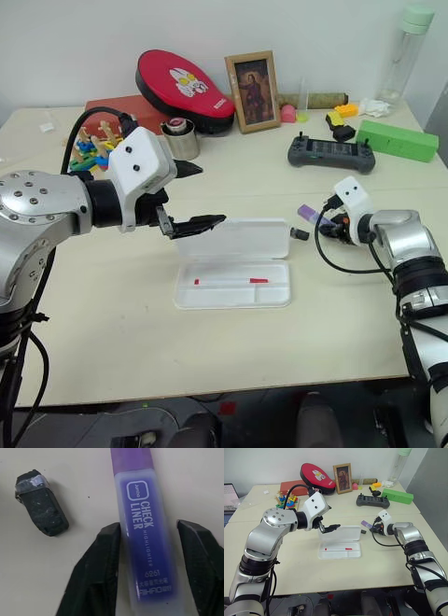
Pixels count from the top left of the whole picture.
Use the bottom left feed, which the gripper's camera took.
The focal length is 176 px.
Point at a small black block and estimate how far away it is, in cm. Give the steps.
Position in the image: (41, 509)
Opposite edges: (23, 474), (55, 535)
Span in pixels = √((55 − 23)² + (535 − 474)²) = 69 px
True span ≈ 4.2 cm
Distance from the camera = focal length × true span / span in pixels = 176 × 4.2 / 69 = 10.7 cm
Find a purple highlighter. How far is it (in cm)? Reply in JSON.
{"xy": [137, 504], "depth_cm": 9.7}
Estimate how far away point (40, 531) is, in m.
0.109
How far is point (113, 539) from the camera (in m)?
0.074
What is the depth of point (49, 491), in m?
0.104
